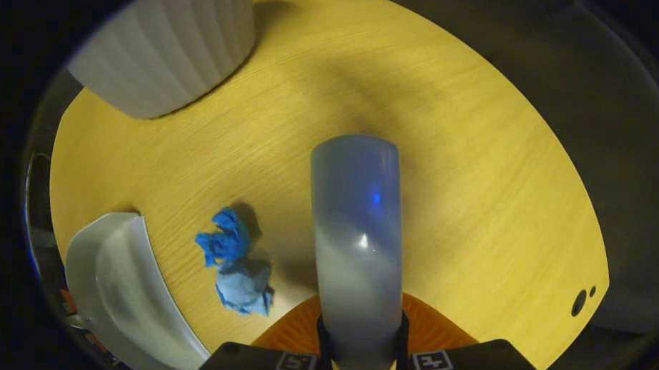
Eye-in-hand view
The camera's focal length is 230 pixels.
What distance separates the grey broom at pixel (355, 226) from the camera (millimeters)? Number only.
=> 82
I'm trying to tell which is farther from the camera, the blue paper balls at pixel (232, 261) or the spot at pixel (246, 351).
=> blue paper balls at pixel (232, 261)
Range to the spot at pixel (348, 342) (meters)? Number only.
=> 0.077
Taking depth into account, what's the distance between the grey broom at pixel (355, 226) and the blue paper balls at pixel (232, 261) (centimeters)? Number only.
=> 11.1
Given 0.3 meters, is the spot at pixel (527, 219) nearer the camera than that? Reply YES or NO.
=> YES
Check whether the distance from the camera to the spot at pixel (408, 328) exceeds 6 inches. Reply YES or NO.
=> NO
